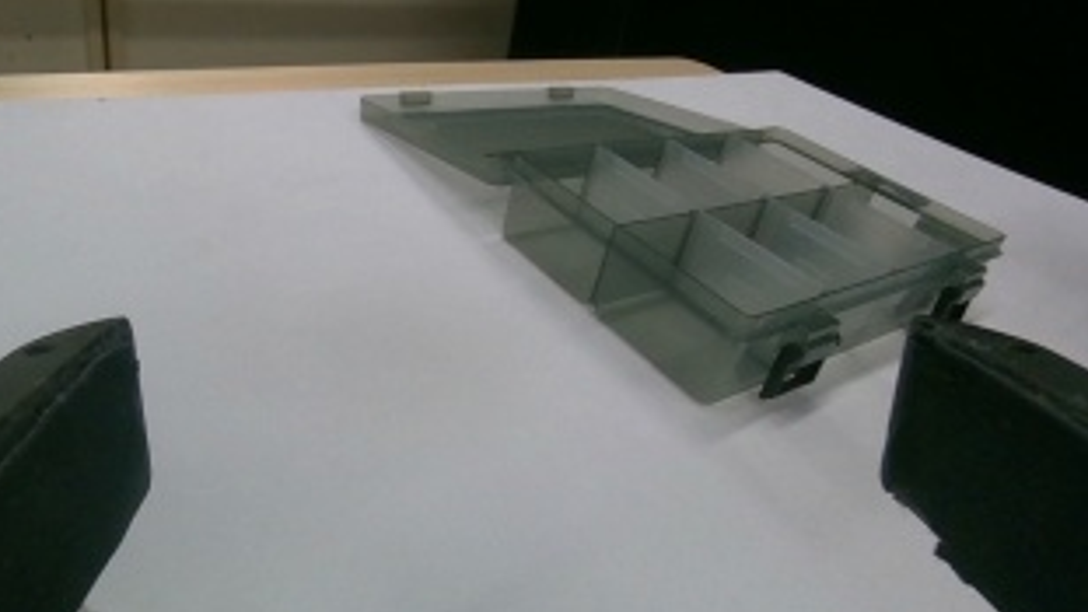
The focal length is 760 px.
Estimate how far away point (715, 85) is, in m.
0.64
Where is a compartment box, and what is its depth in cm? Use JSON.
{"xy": [729, 250], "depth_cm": 30.1}
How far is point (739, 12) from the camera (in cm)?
130.4
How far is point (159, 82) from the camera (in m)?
0.48
